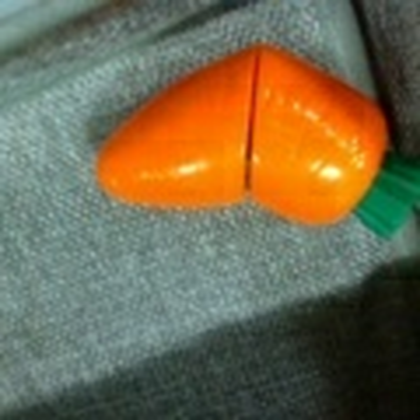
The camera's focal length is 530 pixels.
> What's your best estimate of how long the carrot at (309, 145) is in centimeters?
approx. 5.8 centimeters
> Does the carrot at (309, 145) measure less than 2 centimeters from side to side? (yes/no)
no
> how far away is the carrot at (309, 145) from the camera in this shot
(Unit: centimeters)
approx. 11.3 centimeters
